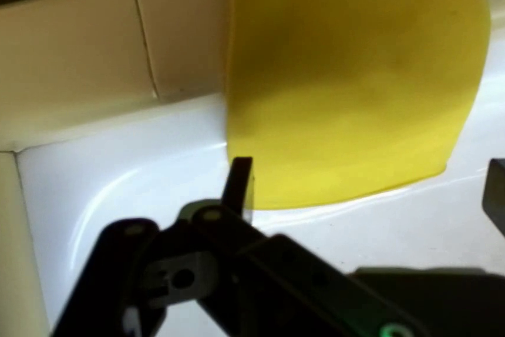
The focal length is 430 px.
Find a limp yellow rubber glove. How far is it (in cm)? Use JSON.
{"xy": [360, 9], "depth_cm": 16.2}
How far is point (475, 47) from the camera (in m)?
0.168
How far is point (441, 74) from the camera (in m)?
0.174
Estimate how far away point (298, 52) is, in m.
0.164
